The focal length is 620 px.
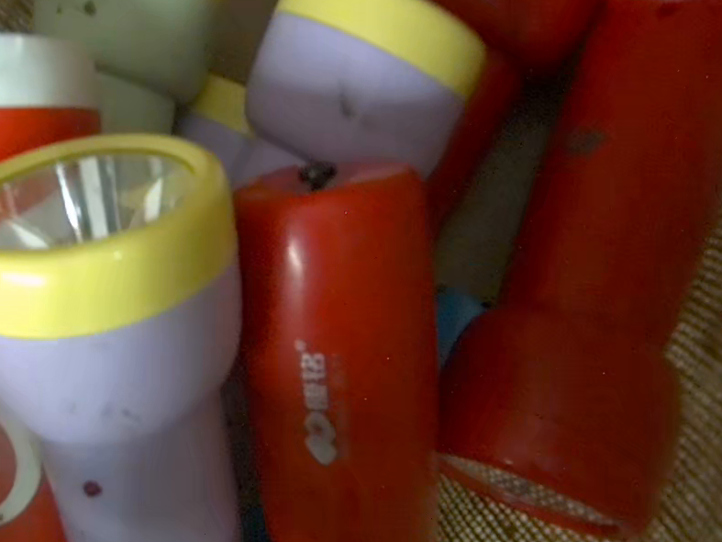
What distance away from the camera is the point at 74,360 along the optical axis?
0.078 metres

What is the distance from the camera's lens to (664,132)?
0.510 feet

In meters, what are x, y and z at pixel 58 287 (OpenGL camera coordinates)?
(-0.039, -0.002, -0.073)

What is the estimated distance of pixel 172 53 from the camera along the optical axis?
0.139 m

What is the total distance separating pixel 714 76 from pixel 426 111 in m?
0.063

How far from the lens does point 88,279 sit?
7.5 centimetres

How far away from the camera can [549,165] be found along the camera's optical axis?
0.540 ft

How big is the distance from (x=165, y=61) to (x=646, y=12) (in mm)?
105

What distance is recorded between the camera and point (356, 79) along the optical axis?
131 mm

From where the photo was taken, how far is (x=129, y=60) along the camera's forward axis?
0.134 metres

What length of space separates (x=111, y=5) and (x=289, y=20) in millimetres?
39

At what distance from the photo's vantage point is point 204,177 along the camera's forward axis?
0.088 meters

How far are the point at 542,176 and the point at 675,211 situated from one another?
2.7 centimetres

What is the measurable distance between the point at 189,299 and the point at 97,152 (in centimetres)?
2.6

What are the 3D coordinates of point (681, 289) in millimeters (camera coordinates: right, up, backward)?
(65, -5, -156)

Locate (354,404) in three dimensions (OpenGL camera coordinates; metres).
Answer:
(-0.002, -0.021, -0.105)

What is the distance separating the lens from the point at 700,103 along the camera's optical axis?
0.157 meters
